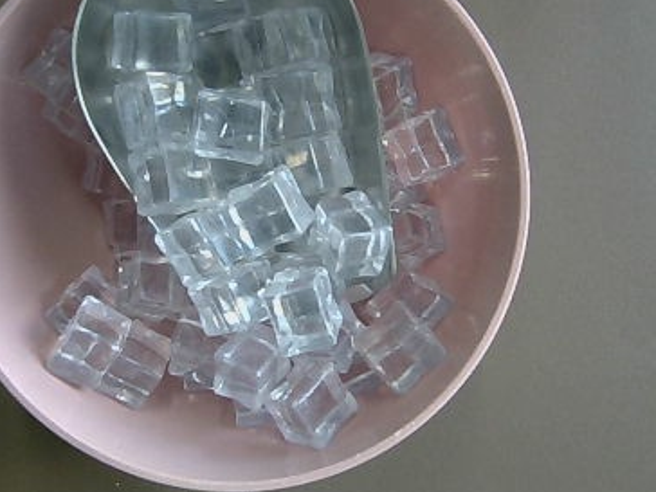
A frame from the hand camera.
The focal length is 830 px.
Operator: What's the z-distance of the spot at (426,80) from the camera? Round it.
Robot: Roughly 33 cm.
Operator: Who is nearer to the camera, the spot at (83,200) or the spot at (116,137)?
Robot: The spot at (116,137).
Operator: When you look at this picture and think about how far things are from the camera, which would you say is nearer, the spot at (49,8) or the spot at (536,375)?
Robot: The spot at (49,8).
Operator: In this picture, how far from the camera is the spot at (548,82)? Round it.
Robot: Roughly 39 cm.
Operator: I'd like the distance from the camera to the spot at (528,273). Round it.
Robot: Roughly 39 cm.
